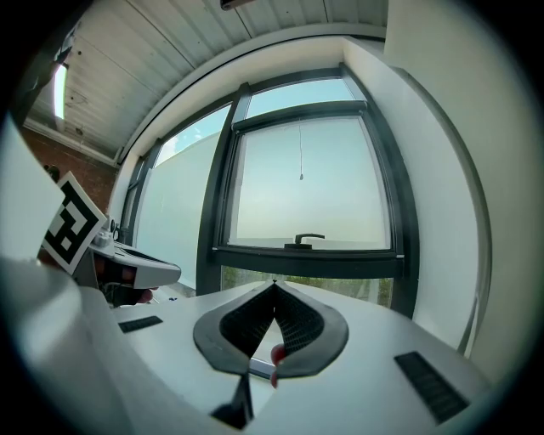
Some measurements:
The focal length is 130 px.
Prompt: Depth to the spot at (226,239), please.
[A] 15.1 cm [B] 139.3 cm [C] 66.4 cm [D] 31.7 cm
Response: C

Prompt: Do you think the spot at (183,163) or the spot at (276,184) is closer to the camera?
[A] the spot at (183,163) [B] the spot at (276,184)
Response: B

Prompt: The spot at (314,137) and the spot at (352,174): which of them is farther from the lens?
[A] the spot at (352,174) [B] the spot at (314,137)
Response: B

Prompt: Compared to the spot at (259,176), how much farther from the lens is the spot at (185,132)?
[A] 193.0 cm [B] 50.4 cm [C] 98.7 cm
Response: B

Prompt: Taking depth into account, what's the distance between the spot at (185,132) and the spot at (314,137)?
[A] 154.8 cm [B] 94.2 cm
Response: A

